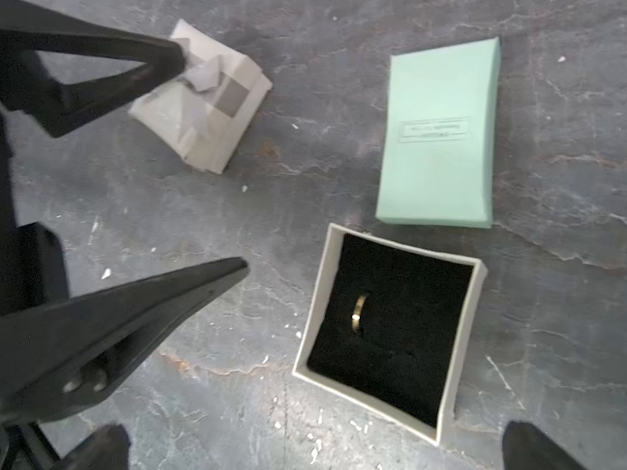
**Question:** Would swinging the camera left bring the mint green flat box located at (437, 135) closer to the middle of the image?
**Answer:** no

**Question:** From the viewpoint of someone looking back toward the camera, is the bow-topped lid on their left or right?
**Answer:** right

